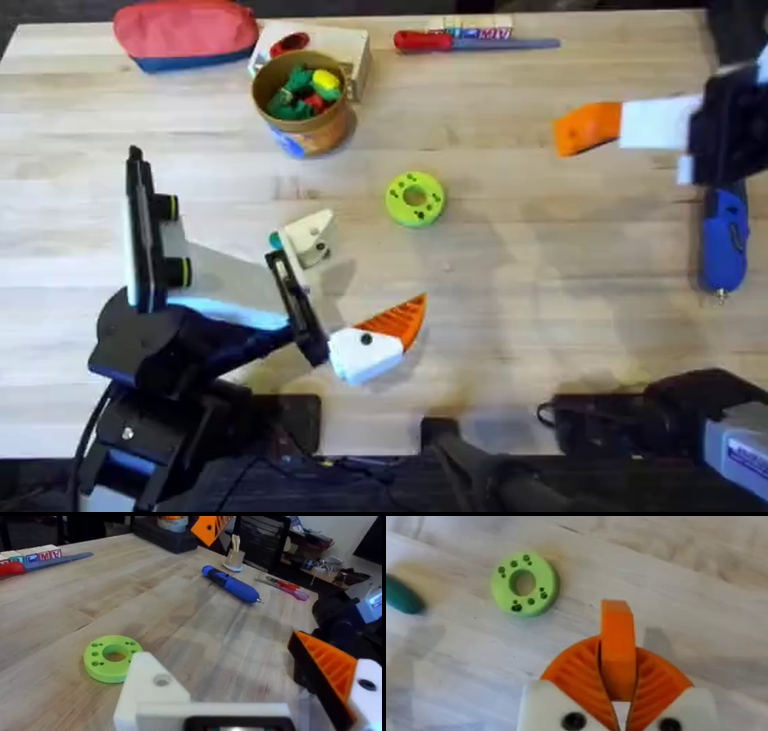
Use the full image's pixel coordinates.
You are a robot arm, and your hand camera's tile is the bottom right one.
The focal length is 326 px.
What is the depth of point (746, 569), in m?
0.446
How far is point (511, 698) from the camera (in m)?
0.449
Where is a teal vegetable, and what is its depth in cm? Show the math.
Pixel: (395, 593)
Edges: (388, 604), (404, 582)
Apparent size = sqrt((404 - 388)**2 + (604 - 582)**2) = 27 px
Physical size ~ 3.8 cm
Depth = focal length * physical size / apparent size = 326 * 3.8 / 27 = 45.9 cm
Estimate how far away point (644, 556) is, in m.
0.457
